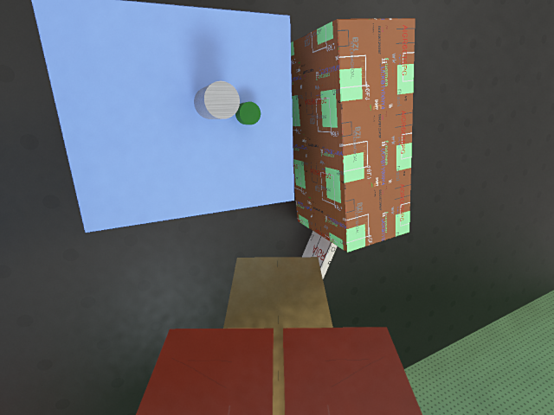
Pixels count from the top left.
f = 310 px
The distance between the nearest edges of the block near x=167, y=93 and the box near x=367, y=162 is 1.0 inches.
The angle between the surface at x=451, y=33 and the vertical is 90°.
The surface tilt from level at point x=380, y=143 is 0°.
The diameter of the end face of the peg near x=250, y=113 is 0.6 inches.
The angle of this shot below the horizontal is 62°.
